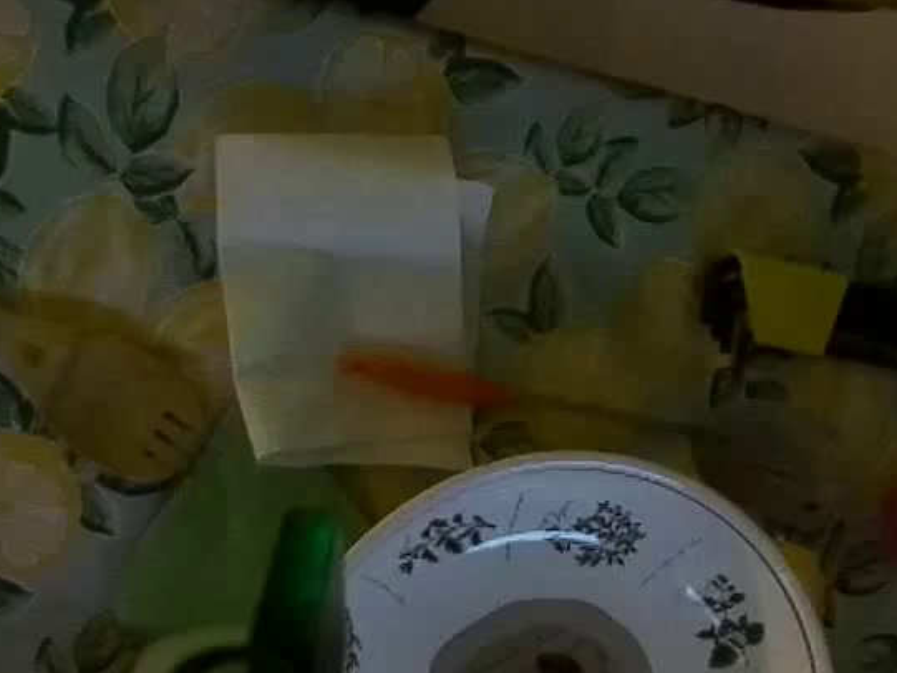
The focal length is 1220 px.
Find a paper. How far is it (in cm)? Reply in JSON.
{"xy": [353, 217], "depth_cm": 66.1}
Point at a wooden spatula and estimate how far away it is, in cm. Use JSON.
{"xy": [118, 397], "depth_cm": 64.5}
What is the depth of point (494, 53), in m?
0.682
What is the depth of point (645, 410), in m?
0.718
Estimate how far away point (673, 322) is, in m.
0.718
